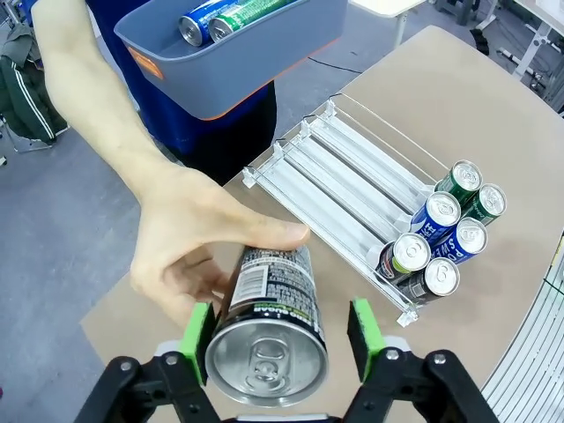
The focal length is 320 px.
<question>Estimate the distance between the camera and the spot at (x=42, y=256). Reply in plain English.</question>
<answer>Looks like 58.4 inches.</answer>
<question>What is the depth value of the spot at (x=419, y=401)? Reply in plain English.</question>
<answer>Estimated at 3.6 inches.</answer>
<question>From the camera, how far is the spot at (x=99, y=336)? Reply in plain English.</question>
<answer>Looks like 18.8 inches.</answer>
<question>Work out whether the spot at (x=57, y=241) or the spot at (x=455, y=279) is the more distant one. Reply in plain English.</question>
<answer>The spot at (x=57, y=241) sits farther back.</answer>
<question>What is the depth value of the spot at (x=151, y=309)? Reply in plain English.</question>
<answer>The spot at (x=151, y=309) sits about 19.6 inches away.</answer>
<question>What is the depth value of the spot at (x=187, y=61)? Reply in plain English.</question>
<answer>Looks like 11.1 inches.</answer>
